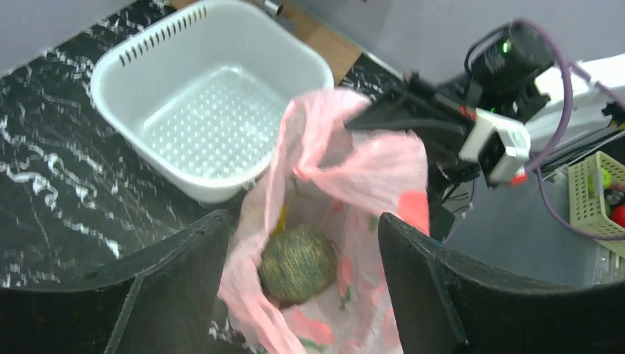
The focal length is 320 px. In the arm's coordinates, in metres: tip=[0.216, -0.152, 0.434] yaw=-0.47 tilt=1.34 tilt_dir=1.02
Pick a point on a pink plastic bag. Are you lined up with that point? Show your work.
Pink plastic bag: pixel (363, 172)
Where the gripper would land, going straight down: (224, 298)
Gap right in the image: about 0.096 m
Gap up in the image: about 0.090 m
Image right, in the arm's axes = (cos(yaw), sin(yaw)) = (cos(-0.47), sin(-0.47)) = (0.892, -0.453)
Image up, in the arm's axes = (-sin(yaw), cos(yaw)) = (0.453, 0.892)
Move = gap right * image right + gap up * image up = 0.096 * (0.892, -0.453) + 0.090 * (0.453, 0.892) = (0.126, 0.037) m
Target = tip + move = (0.216, -0.152) + (0.126, 0.037) = (0.342, -0.115) m
Distance to move = sqrt(0.126^2 + 0.037^2) = 0.131 m
Lined up (within 0.02 m)? 0.131 >= 0.02, so no
